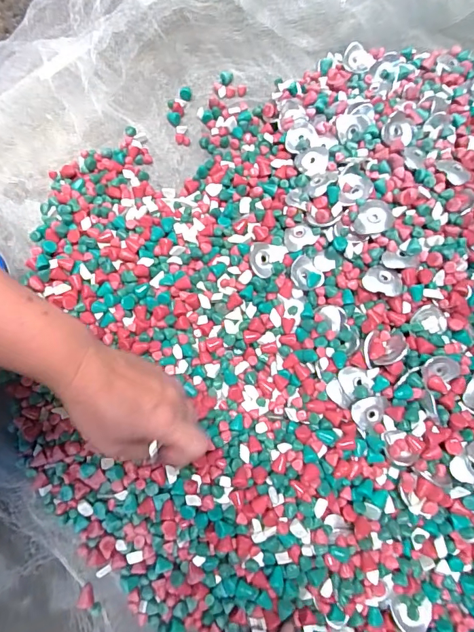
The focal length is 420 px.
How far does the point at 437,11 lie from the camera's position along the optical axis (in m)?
0.53

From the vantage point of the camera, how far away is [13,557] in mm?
385

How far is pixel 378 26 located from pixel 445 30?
9.1 cm

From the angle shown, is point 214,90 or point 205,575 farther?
point 214,90

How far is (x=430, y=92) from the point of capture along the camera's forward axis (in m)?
0.49

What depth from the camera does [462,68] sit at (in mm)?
512

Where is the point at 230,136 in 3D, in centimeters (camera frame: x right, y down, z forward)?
(-0.8, -20.9, 49.0)

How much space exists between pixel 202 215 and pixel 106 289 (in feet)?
0.42

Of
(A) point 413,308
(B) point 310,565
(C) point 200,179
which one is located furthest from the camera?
(C) point 200,179

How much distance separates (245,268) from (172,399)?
16.4cm

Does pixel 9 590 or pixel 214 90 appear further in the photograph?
pixel 214 90

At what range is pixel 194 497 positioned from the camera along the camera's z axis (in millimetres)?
375

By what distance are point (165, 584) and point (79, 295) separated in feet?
0.92

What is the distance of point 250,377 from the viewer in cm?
42.0

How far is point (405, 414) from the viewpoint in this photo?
0.38 meters

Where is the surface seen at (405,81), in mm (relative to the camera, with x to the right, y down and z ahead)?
(199, -276, 495)

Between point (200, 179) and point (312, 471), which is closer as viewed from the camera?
point (312, 471)

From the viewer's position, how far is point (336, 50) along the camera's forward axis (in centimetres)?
52.6

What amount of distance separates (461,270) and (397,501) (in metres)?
0.22

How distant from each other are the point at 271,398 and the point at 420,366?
0.14 metres

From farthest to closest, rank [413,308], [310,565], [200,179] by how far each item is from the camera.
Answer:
[200,179]
[413,308]
[310,565]

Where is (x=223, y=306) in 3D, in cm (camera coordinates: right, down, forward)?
(-1.3, -0.9, 42.0)

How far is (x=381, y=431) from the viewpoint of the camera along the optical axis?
0.38 metres
